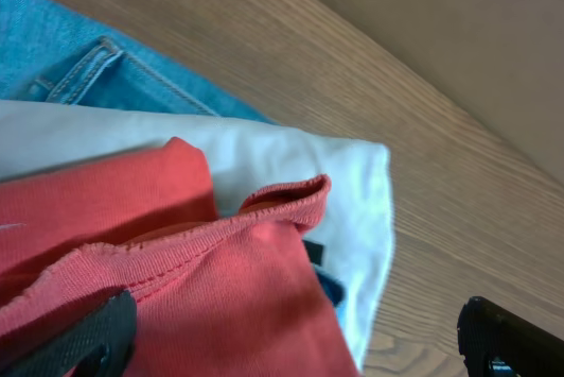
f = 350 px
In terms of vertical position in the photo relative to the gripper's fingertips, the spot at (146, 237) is further up.
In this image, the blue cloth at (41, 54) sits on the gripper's left.
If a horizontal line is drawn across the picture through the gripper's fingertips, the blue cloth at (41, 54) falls above it.
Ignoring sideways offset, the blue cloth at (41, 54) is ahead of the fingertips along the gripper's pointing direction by 11.5 centimeters.
